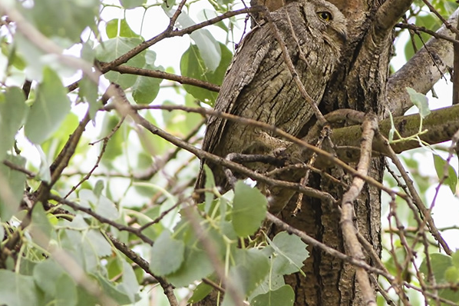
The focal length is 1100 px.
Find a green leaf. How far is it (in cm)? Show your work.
Location: (47, 108)
Edge pixels: (36, 143), (57, 74)
Size in pixels = sqrt((57 - 36)^2 + (143 - 74)^2) = 72 px
Real size ≈ 4.3 cm
Distance from the camera = focal length * real size / size in pixels = 1100 * 4.3 / 72 = 65.7 cm
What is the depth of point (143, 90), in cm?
93.2
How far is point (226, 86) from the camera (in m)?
1.018
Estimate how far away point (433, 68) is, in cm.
101.9
